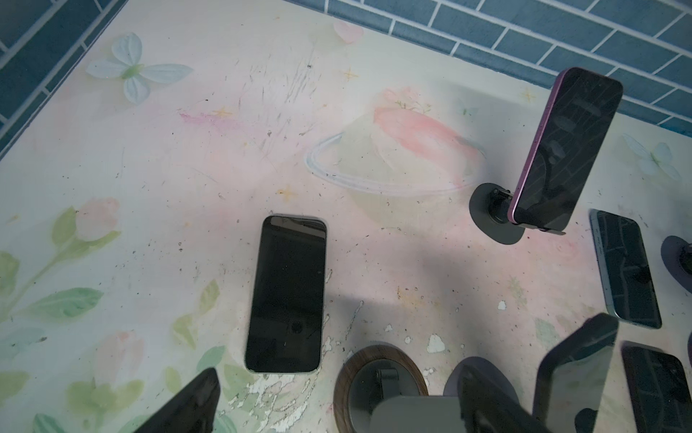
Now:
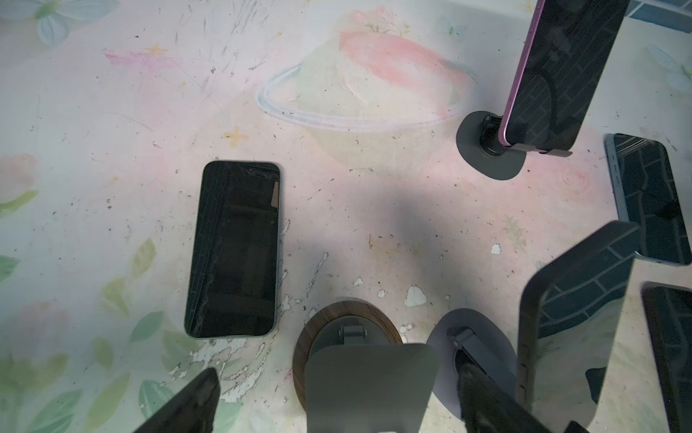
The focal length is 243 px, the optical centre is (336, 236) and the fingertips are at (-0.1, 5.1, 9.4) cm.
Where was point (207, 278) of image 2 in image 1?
[263, 318]
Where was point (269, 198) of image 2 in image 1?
[315, 250]
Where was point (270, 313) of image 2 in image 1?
[317, 352]
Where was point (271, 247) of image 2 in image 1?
[317, 293]
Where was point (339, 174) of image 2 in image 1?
[373, 232]
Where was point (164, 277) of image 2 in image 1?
[225, 315]
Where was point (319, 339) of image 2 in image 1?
[357, 378]
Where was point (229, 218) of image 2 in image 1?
[282, 265]
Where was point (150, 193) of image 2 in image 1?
[215, 239]
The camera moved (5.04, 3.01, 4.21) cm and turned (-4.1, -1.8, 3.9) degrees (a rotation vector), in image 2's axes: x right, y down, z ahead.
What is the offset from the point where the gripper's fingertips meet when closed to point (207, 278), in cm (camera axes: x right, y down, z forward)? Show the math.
Match in image 1: (263, 318)
Lens distortion: small
With the camera's turn undone = (263, 318) rotated by (4.1, 1.8, -3.9) degrees = (278, 303)
Disparity in x = 278 - 207 = 71 px
Pixels from centre = 278 - 336 = -58 px
Depth = (focal length * move right - pixels from centre * move ahead) / disparity = (243 * 5.04 - (-58) * 4.21) / 71 = (1224.72 - (-244.18)) / 71 = 1468.9 / 71 = 20.7 cm
Right of the camera ~ -11.0 cm
Down from the camera ~ 3.3 cm
From the fingertips = (right, down, depth) - fingertips = (-11.0, 3.3, 20.7) - (-0.1, 5.1, 9.4) = (-10.9, -1.8, 11.3) cm
Is that point where the fingertips would close? no
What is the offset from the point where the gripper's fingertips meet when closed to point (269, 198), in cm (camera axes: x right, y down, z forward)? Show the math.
Match in image 1: (315, 250)
Lens distortion: small
With the camera's turn undone = (315, 250) rotated by (4.1, 1.8, -3.9) degrees = (323, 234)
Disparity in x = 323 - 269 = 54 px
Pixels from centre = 323 - 336 = -13 px
Depth = (focal length * move right - pixels from centre * move ahead) / disparity = (243 * 5.04 - (-13) * 4.21) / 54 = (1224.72 - (-54.73)) / 54 = 1279.45 / 54 = 23.7 cm
Right of the camera ~ -6.6 cm
Down from the camera ~ -3.4 cm
From the fingertips = (right, down, depth) - fingertips = (-6.6, -3.4, 23.7) - (-0.1, 5.1, 9.4) = (-6.5, -8.5, 14.3) cm
Is that point where the fingertips would close? no
